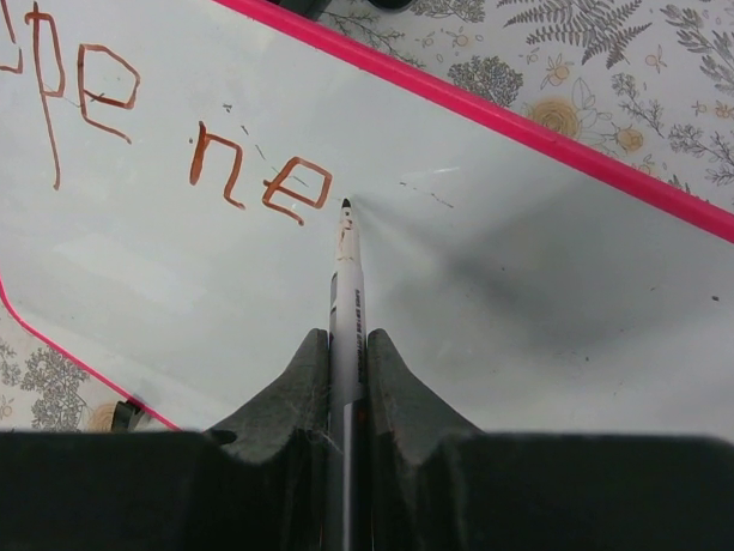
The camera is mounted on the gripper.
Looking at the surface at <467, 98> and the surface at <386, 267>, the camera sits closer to the surface at <467, 98>.
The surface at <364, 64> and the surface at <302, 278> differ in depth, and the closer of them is the surface at <364, 64>.
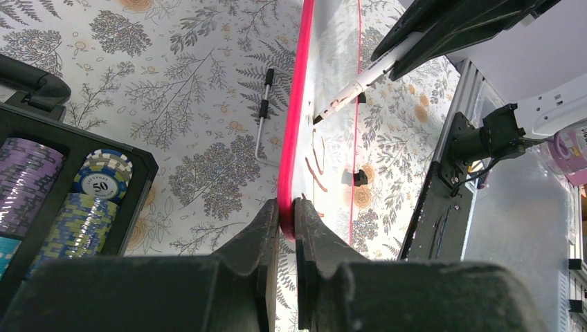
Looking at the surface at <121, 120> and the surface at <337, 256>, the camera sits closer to the surface at <337, 256>.
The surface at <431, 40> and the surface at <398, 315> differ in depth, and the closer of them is the surface at <398, 315>.
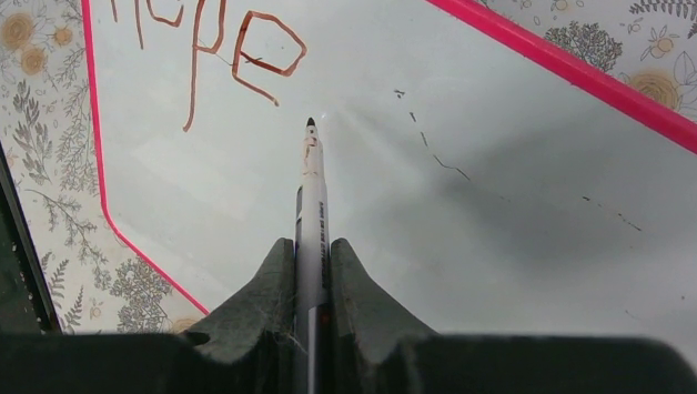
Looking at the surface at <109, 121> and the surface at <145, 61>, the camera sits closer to the surface at <145, 61>.
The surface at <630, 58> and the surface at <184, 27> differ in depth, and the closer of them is the surface at <184, 27>.
